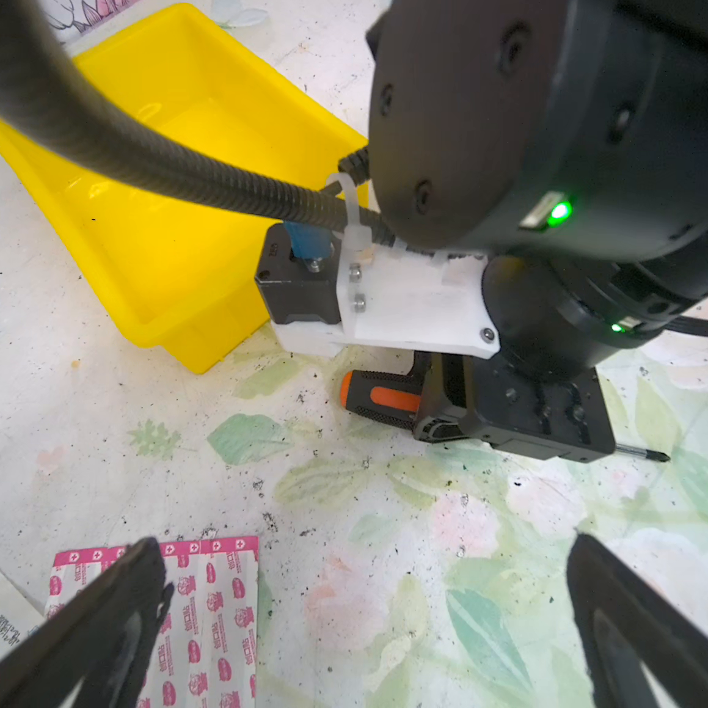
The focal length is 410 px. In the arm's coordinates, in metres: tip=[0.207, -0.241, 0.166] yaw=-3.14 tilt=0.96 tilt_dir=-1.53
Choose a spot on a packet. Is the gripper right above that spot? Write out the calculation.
Packet: pixel (209, 609)
Where the gripper would land: (383, 566)
Error right in the picture ≈ -0.095 m
Error up in the picture ≈ -0.019 m
Picture right, in the arm's axes = (cos(yaw), sin(yaw)) = (cos(-3.14), sin(-3.14)) = (-1.000, -0.002)
Picture up, in the arm's axes = (-sin(yaw), cos(yaw)) = (0.002, -1.000)
Move = error right · picture right + error up · picture up = -0.095 · (-1.000, -0.002) + (-0.019) · (0.002, -1.000) = (0.095, 0.019) m
Goal = tip + move = (0.207, -0.241) + (0.095, 0.019) = (0.302, -0.222) m
Length of the move = √(0.095² + 0.019²) = 0.097 m
Lined up (within 0.02 m)? 0.097 ≥ 0.02, so no
